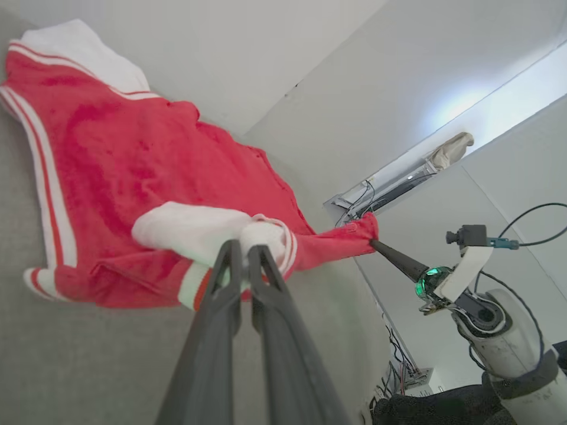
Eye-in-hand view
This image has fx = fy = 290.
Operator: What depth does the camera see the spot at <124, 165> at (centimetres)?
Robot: 22.0
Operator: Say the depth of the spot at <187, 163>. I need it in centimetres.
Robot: 31.5
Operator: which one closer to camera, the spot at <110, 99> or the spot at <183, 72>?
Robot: spot at <110, 99>
